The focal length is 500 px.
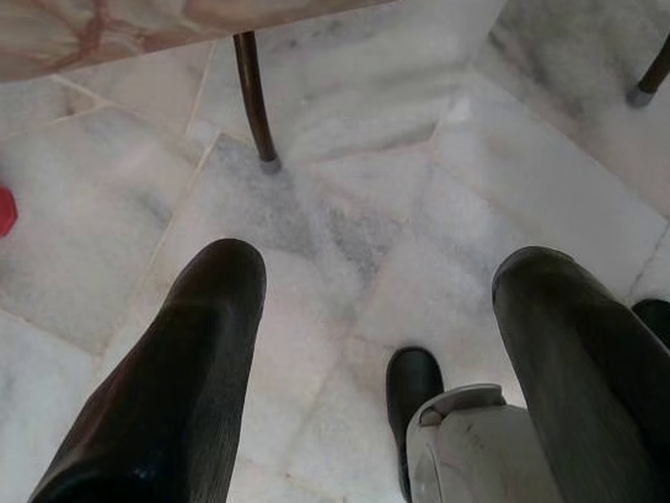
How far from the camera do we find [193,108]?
0.660 m

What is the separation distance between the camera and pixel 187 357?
0.214ft

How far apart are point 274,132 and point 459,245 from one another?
28.0 cm

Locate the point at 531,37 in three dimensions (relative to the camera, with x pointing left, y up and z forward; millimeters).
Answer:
(-255, 278, 637)

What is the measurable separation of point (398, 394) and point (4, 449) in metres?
0.528

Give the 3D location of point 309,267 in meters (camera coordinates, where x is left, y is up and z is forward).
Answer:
(0.034, -0.020, 0.641)

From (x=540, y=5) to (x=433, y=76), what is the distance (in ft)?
0.552

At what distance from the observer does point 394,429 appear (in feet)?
1.974

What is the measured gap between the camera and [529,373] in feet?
0.292

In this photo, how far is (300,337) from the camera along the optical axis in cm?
63.7

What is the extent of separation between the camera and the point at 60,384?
0.658 m

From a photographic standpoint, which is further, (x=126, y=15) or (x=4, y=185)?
(x=4, y=185)

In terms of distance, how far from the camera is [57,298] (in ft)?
2.176

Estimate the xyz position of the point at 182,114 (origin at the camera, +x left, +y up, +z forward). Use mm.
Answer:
(203, 181, 661)

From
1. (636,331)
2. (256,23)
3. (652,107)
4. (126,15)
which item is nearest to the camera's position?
(636,331)

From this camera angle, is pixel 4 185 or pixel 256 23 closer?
pixel 256 23

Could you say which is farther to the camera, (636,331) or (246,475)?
(246,475)

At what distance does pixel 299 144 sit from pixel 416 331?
0.284 meters

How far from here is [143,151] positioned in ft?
2.176

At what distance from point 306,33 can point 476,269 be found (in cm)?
38.0

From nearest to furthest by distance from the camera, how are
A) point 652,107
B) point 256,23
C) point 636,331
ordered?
point 636,331
point 256,23
point 652,107

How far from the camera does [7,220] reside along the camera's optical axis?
0.659 m

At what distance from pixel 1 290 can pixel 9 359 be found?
9.3 centimetres
